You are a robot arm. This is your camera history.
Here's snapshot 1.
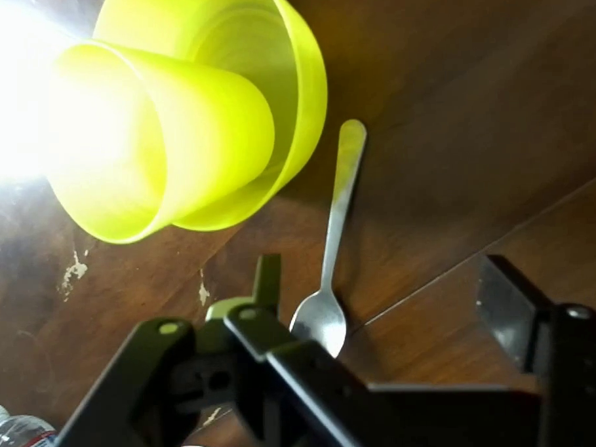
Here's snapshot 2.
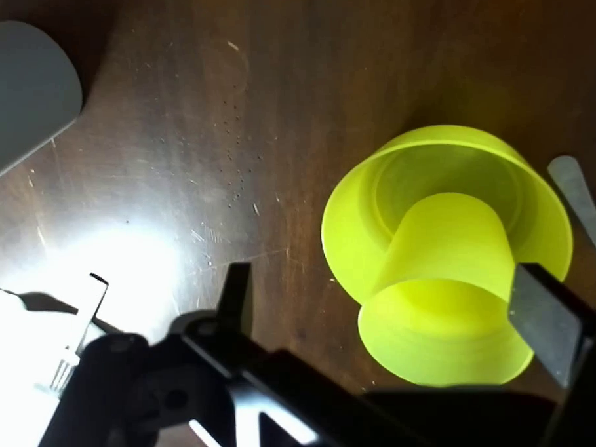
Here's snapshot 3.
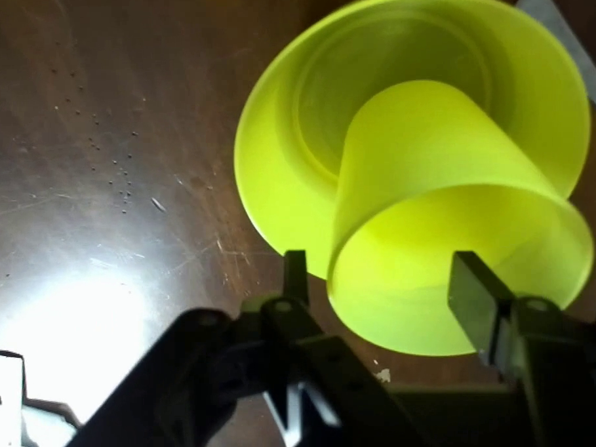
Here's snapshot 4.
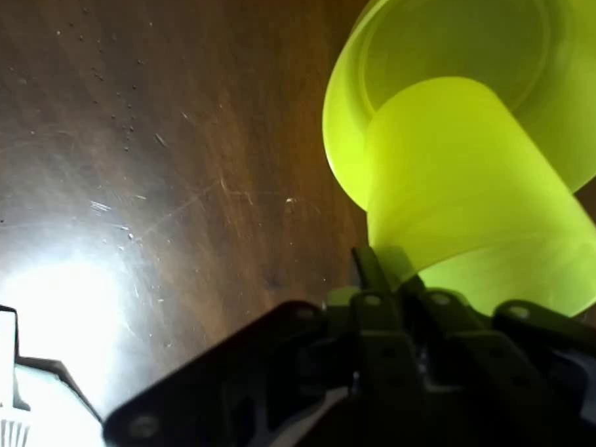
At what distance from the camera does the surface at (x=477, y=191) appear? 145 mm
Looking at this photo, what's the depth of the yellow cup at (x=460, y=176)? 151 mm
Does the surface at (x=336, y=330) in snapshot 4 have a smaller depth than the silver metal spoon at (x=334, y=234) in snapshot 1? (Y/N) Y
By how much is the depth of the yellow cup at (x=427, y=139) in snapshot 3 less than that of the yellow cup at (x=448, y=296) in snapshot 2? 124 mm
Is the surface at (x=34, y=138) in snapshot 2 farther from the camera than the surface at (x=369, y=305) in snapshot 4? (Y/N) Y
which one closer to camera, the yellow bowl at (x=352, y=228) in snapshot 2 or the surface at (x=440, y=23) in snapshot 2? The surface at (x=440, y=23) in snapshot 2
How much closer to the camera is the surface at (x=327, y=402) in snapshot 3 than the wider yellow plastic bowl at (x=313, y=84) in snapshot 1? 112 mm
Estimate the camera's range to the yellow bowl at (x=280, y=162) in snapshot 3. 203 mm
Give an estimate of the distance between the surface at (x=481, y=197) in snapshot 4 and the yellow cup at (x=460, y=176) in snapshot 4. 11 mm
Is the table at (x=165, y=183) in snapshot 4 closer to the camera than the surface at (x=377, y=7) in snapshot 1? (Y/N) N
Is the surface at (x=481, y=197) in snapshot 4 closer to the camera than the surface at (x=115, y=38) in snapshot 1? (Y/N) Y
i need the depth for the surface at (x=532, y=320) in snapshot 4 117 mm
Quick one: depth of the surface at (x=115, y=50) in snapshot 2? 289 mm
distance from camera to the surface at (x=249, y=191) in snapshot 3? 178 mm
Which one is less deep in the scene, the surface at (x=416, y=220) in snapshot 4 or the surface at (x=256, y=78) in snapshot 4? The surface at (x=416, y=220) in snapshot 4
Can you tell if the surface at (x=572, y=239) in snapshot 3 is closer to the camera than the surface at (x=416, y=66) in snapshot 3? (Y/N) Y
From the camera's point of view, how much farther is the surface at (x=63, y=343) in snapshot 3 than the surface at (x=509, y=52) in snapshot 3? 151 mm
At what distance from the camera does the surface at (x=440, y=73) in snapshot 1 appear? 199 mm
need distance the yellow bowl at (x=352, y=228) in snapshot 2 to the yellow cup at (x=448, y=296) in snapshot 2 68 mm
